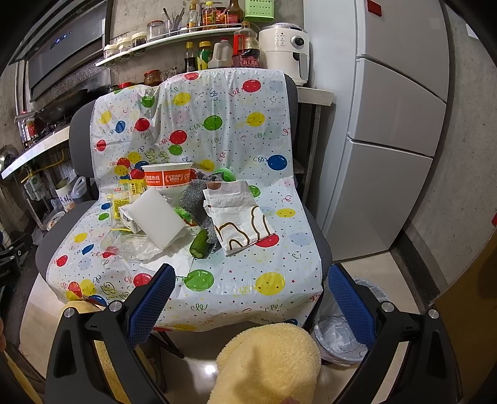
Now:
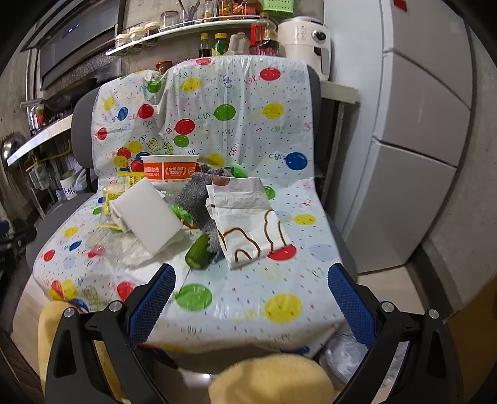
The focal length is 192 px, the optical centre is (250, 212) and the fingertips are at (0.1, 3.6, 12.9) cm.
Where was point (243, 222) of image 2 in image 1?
[234, 217]
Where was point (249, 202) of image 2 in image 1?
[238, 201]
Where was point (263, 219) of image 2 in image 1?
[250, 214]
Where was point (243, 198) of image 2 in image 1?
[233, 198]
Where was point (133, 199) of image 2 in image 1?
[143, 205]
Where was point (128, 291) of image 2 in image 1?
[144, 281]
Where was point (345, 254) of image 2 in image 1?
[320, 240]
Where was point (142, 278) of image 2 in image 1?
[154, 270]
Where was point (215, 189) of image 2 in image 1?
[210, 192]
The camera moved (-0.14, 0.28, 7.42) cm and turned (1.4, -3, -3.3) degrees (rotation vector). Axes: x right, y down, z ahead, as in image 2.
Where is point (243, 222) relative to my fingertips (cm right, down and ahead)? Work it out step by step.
Same point in image 1: (234, 217)
Lens distortion: small
Without the rotation = (234, 217) rotated by (-1.4, 3, 3.3) degrees = (244, 221)
Disparity in x = 244 − 243 = 1 px, too small to triangulate
Estimated depth ≈ 30.9 cm
Right of the camera = (x − centre x) × depth / focal length = (243 − 250) × 30.9 / 192 = -1.1 cm
Down from the camera = (y − centre y) × depth / focal length = (222 − 212) × 30.9 / 192 = 1.6 cm
Offset = (right, down, depth) − fingertips = (-1.1, 1.6, 30.9) − (0.1, 3.6, 12.9) = (-1.2, -2.0, 18.0) cm
Between the fingers? no
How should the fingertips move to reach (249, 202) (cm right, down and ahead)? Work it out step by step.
Same point in image 1: (238, 201)
Lens distortion: small
Without the rotation = (238, 201) rotated by (-1.4, 3, 3.3) degrees = (249, 205)
Disparity in y = 205 − 202 = 3 px, too small to triangulate
Estimated depth ≈ 32.4 cm
Right of the camera = (x − centre x) × depth / focal length = (249 − 250) × 32.4 / 192 = -0.2 cm
Down from the camera = (y − centre y) × depth / focal length = (202 − 212) × 32.4 / 192 = -1.7 cm
Offset = (right, down, depth) − fingertips = (-0.2, -1.7, 32.4) − (0.1, 3.6, 12.9) = (-0.3, -5.3, 19.5) cm
Between the fingers? no
